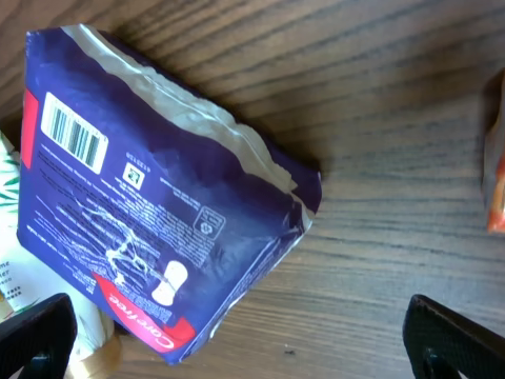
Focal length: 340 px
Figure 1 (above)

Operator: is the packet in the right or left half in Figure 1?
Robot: left
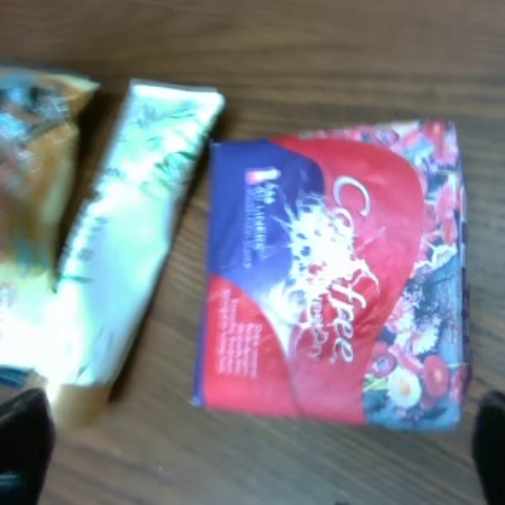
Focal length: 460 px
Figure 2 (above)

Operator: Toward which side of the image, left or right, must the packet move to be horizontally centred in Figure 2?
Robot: left
